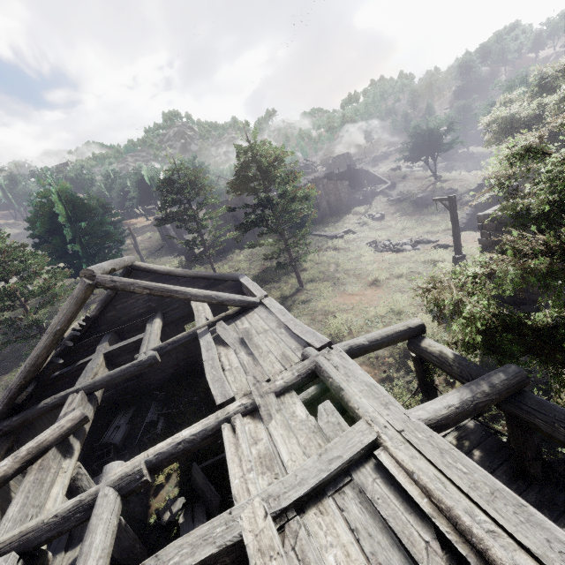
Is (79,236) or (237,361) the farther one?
(79,236)

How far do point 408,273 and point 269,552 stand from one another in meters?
18.4

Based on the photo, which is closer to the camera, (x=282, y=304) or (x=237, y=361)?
(x=237, y=361)

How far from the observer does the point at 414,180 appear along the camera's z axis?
48938 mm

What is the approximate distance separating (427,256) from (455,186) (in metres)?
27.1

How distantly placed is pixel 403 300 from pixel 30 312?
19.6 metres

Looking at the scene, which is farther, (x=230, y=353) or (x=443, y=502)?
(x=230, y=353)

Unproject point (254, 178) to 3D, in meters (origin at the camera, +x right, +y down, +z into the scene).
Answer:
(-1.79, -6.68, 18.20)

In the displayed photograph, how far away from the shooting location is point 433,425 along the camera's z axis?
417 centimetres

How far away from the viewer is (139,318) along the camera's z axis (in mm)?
13359

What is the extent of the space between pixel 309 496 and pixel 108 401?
1361 centimetres

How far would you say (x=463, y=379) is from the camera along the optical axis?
5707mm

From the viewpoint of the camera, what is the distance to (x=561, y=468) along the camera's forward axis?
18.4 feet

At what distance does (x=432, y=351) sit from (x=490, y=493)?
3.58 metres

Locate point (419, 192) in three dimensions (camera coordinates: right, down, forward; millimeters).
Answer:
(20516, -13391, 42219)

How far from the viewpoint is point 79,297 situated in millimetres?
8219

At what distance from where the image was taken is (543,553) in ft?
8.52

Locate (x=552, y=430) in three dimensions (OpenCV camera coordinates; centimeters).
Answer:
(417, 229, 437)

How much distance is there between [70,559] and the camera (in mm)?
7051

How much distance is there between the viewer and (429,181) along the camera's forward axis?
45531mm

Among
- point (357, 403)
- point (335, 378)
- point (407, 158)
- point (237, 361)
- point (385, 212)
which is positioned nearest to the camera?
point (357, 403)

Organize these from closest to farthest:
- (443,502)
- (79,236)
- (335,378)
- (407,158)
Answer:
(443,502) → (335,378) → (79,236) → (407,158)

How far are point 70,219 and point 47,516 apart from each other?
25.0m
